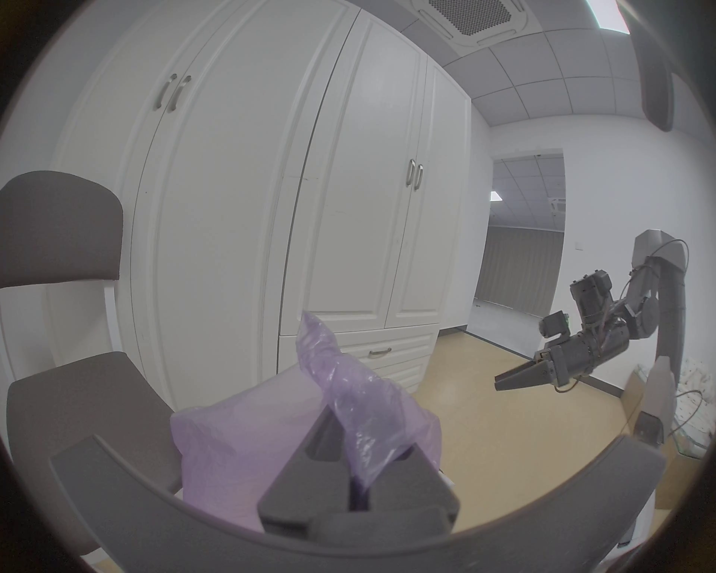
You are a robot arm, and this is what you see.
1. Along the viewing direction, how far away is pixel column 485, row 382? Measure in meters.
1.189
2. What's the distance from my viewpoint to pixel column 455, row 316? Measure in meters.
2.156
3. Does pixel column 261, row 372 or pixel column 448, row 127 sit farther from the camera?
pixel column 448, row 127
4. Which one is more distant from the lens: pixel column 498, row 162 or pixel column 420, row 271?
pixel column 498, row 162
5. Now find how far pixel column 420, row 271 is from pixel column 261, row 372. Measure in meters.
0.691
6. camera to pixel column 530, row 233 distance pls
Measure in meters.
4.197
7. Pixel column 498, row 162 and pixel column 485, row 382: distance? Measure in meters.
3.620
